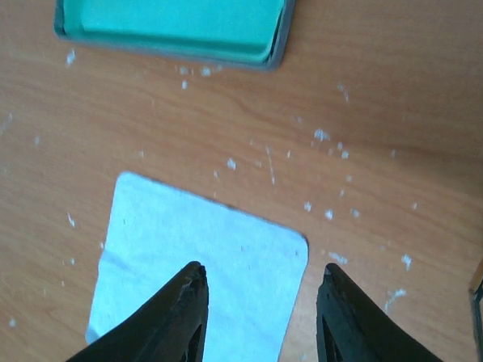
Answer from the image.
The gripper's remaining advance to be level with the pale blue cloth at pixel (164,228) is 9.6 cm.
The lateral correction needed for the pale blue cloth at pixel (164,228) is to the left.
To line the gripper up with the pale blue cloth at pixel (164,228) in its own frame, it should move 6.5 cm left and 6.1 cm down.
